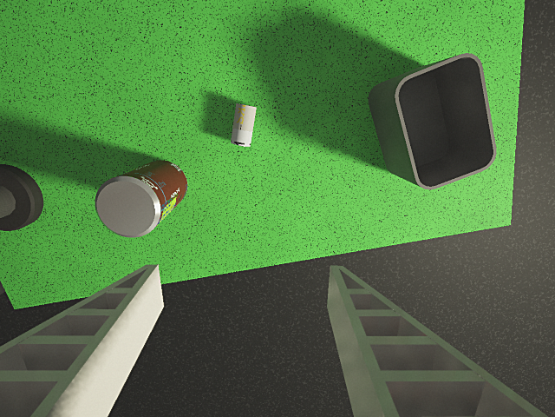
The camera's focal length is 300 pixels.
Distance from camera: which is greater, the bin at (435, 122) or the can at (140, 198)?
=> The bin
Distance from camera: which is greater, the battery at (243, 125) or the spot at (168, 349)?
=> The spot at (168, 349)
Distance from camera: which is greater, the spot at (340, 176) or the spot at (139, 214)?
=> The spot at (340, 176)
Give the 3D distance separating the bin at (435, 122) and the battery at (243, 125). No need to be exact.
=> ~26 centimetres
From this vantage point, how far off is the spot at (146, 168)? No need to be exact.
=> ~35 centimetres
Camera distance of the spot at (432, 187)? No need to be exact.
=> ~35 centimetres
